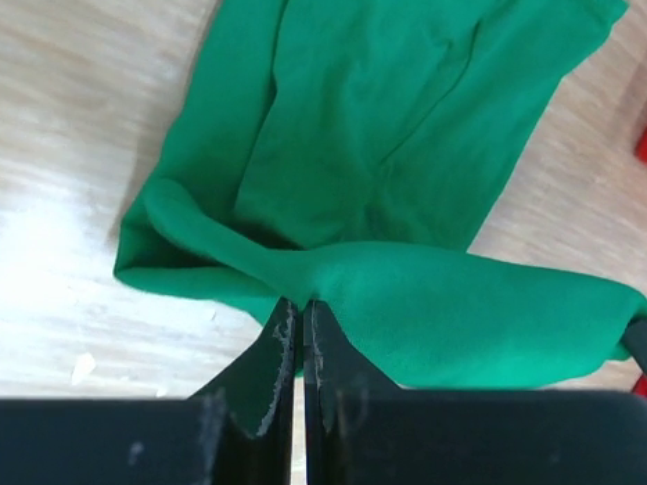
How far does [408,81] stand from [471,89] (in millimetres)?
47

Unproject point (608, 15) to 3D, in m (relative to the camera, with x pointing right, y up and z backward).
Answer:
(0.184, 0.146, -0.349)

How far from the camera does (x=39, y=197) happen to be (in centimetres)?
24.1

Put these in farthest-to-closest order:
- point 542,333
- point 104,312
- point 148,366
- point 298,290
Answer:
point 148,366, point 104,312, point 542,333, point 298,290

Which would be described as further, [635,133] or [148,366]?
[635,133]

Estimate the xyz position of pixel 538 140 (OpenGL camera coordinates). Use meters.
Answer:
(0.149, 0.071, -0.378)

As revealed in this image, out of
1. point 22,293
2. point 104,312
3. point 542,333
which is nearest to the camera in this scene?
point 542,333

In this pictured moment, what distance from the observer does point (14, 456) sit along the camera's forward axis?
3.1cm

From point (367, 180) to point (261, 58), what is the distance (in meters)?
0.091

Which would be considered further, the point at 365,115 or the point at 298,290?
the point at 365,115

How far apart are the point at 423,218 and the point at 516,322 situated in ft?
0.476

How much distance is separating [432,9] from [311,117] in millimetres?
88

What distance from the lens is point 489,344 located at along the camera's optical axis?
193 mm

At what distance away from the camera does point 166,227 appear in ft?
0.799

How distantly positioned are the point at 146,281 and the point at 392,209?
0.149 metres

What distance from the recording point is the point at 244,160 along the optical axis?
27.9 cm

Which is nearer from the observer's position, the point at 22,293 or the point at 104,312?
the point at 22,293

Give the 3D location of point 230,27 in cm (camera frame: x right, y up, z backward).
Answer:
(-4.3, 10.0, -25.2)

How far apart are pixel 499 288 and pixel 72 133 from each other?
19.2cm

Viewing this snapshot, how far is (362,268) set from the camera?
0.170 metres

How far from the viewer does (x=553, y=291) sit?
224 mm

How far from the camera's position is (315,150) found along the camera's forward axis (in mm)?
294

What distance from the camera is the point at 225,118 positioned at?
0.875 feet
